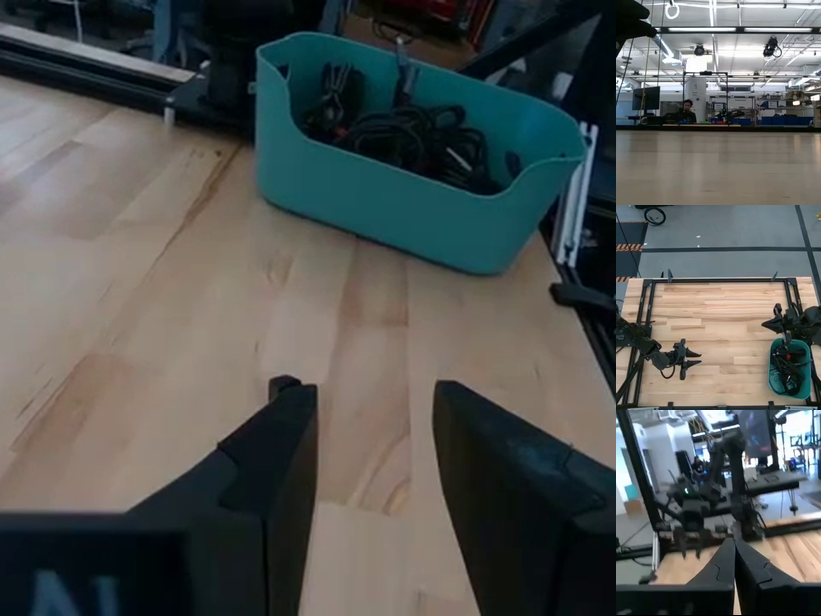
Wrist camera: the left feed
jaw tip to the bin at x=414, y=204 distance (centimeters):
37.4
